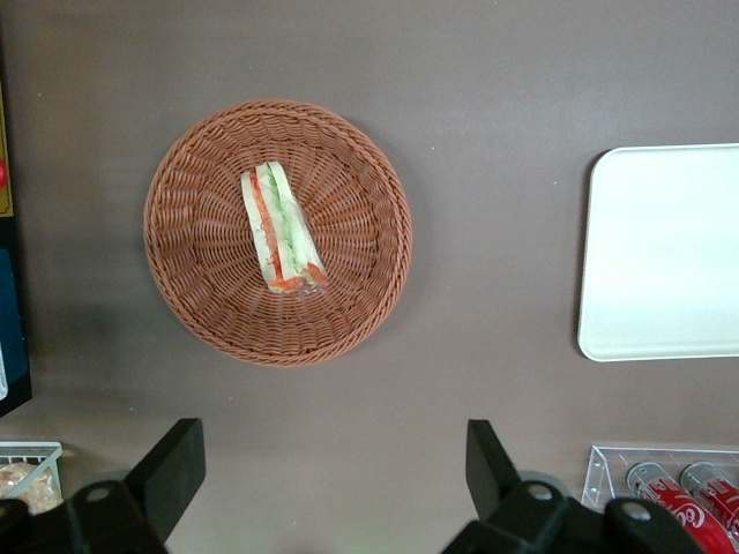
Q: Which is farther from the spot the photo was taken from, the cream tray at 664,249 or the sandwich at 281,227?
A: the cream tray
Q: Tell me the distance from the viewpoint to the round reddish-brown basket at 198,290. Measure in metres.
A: around 0.532 metres
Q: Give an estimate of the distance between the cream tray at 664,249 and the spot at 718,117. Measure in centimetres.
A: around 15.9 centimetres
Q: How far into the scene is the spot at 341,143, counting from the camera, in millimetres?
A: around 476 millimetres
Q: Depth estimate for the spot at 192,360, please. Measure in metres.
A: around 0.580 metres
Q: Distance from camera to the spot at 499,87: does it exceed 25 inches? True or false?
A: false
